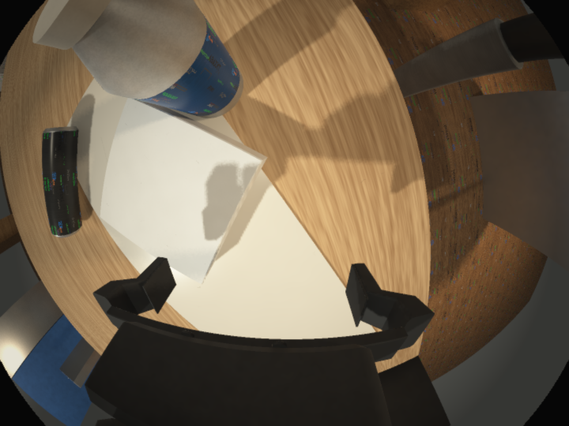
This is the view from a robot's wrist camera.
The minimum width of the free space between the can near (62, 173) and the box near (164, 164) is 8.1 centimeters.
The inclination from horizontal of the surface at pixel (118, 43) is 64 degrees.
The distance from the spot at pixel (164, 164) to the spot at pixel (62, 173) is 16.7 centimeters.
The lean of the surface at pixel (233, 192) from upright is 90 degrees.
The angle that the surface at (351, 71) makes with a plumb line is 90 degrees.
